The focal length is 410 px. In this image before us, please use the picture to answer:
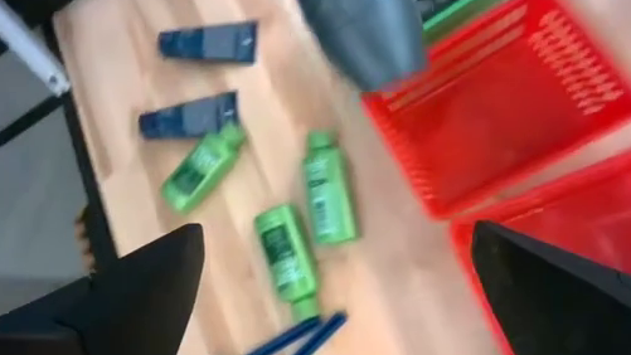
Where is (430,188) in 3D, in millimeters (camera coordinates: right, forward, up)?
(91, 331, -8)

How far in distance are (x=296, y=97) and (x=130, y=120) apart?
0.646 ft

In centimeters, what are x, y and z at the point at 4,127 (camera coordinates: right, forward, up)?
(-134.2, 173.1, 21.5)

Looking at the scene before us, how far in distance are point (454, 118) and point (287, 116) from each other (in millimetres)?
151

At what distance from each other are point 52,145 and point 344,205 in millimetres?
1696

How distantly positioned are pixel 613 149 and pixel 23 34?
0.59 m

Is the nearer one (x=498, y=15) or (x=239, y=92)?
(x=498, y=15)

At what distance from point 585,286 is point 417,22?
129 mm

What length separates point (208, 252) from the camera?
1.313ft

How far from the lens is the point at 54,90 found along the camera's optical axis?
487 millimetres

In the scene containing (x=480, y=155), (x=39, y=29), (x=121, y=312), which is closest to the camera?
(x=121, y=312)

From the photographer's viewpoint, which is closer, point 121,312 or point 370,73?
point 121,312

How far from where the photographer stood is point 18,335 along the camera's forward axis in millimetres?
49

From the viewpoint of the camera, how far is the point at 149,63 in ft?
1.49

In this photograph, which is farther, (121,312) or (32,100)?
(32,100)

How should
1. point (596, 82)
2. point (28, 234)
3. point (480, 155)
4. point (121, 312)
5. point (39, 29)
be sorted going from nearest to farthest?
point (121, 312) < point (596, 82) < point (480, 155) < point (39, 29) < point (28, 234)

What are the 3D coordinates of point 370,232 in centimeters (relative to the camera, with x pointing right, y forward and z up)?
(4.7, 35.6, -4.7)

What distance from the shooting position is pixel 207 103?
16.07 inches

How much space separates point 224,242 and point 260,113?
0.13m

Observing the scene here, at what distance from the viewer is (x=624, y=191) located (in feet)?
0.98

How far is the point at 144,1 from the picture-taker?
47.0 cm

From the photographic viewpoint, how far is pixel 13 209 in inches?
65.00

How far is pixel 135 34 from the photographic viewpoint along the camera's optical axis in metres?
0.47
